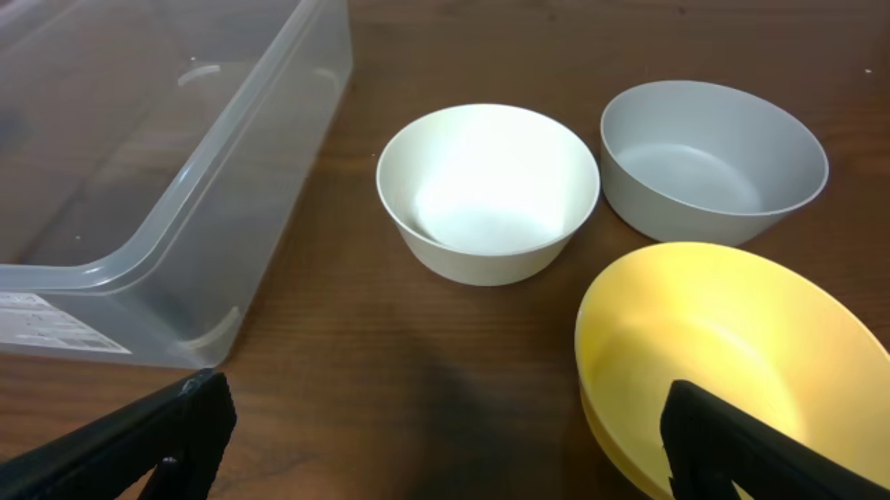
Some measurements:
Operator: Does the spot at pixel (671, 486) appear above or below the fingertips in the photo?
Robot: Below.
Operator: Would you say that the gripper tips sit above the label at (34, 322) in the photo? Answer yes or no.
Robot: No.
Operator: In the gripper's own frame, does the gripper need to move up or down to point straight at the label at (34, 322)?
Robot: Down.
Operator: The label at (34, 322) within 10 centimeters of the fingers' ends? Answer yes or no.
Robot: No.
